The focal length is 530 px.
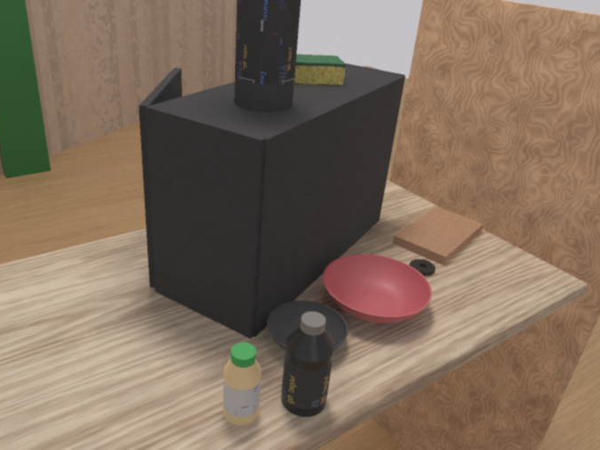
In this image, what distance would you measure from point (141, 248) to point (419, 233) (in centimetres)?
55.9

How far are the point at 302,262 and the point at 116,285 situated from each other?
1.048 feet

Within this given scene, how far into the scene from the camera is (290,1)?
2.292 feet

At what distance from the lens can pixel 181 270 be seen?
0.829 m

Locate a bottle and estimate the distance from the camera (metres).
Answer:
[307,367], 0.645 metres

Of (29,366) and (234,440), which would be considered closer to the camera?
(234,440)

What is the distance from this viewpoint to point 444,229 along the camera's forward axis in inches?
44.56

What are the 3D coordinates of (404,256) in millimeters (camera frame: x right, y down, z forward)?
(205, 63, 1061)

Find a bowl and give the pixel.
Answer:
[377, 287]

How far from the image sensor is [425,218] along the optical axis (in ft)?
3.845

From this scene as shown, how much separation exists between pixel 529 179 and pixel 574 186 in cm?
9.5

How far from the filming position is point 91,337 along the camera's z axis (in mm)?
777

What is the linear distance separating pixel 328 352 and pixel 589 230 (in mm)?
717

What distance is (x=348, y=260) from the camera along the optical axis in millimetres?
959

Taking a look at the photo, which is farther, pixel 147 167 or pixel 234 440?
pixel 147 167

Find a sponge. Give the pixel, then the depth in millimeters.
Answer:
(319,70), 908 millimeters

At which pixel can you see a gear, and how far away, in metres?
(423, 266), 1.029 metres

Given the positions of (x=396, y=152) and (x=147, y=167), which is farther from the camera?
(x=396, y=152)

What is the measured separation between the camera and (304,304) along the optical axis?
85.5 centimetres

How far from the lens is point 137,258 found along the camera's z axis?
3.184ft

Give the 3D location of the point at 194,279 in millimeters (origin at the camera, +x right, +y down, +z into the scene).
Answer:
(-165, 84, 822)
